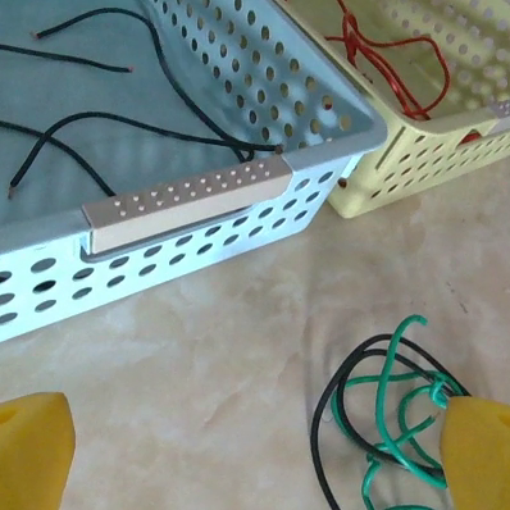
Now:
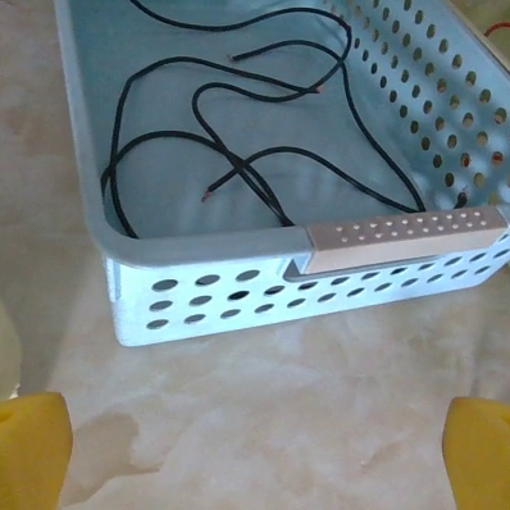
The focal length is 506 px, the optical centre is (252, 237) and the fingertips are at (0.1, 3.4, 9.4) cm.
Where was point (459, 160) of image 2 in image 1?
[270, 114]
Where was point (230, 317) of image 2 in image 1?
[46, 309]
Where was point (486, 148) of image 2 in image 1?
[288, 98]
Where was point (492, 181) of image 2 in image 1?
[299, 129]
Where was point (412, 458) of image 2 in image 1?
[253, 403]
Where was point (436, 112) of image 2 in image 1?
[243, 69]
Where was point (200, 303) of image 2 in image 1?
[3, 301]
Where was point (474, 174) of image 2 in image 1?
[284, 125]
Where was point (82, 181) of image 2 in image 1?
out of view
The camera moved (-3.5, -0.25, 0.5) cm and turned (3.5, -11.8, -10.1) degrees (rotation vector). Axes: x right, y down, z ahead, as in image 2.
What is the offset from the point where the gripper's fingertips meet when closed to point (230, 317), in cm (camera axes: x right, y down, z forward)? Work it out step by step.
In image 1: (46, 309)
Lens distortion: small
Corrected for the turn = (46, 309) rotated by (-3.5, 11.8, 10.1) degrees = (147, 309)
Disparity in x = 147 − 230 = -83 px
Pixels from centre = 147 − 252 = -105 px
Depth = (focal length × move right − pixels from centre × move ahead) ÷ disparity = (506 × (-3.5) − (-105) × 0.5) ÷ (-83) = (-1771 − (-52.5)) ÷ (-83) = -1718.5 ÷ (-83) = 20.7 cm
Right of the camera = (x − centre x) × depth ÷ focal length = (230 − 252) × 20.7 ÷ 506 = -0.9 cm
Down from the camera = (y − centre y) × depth ÷ focal length = (317 − 237) × 20.7 ÷ 506 = 3.3 cm
Offset = (right, down, depth) − fingertips = (-0.9, 3.3, 20.7) − (0.1, 3.4, 9.4) = (-1.0, -0.1, 11.3) cm
Between the fingers? no
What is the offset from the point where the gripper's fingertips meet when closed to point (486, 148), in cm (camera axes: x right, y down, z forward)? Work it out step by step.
In image 1: (288, 98)
Lens distortion: small
Corrected for the turn = (288, 98) rotated by (-3.5, 11.8, 10.1) degrees = (416, 144)
Disparity in x = 416 − 486 = -70 px
Pixels from centre = 416 − 252 = 164 px
Depth = (focal length × move right − pixels from centre × move ahead) ÷ disparity = (506 × (-3.5) − 164 × 0.5) ÷ (-70) = (-1771 − 82) ÷ (-70) = -1853 ÷ (-70) = 26.5 cm
Right of the camera = (x − centre x) × depth ÷ focal length = (486 − 252) × 26.5 ÷ 506 = 12.3 cm
Down from the camera = (y − centre y) × depth ÷ focal length = (148 − 237) × 26.5 ÷ 506 = -4.7 cm
Offset = (right, down, depth) − fingertips = (12.3, -4.7, 26.5) − (0.1, 3.4, 9.4) = (12.2, -8.1, 17.1) cm
Between the fingers? no
